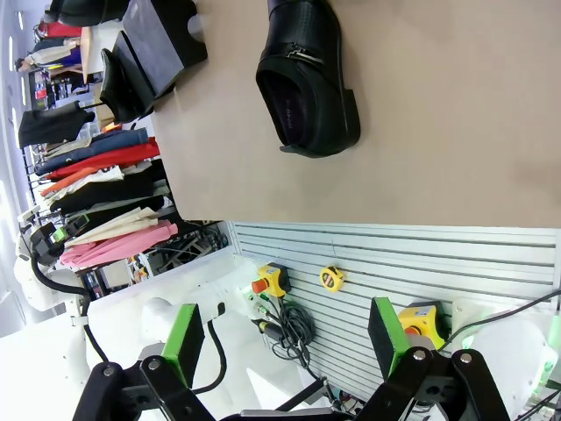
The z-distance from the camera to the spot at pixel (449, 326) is 51.6 centimeters.
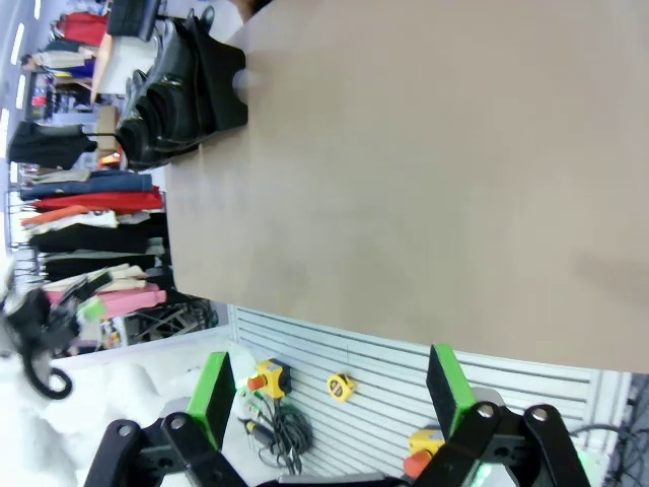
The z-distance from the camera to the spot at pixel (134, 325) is 323.9 centimeters.
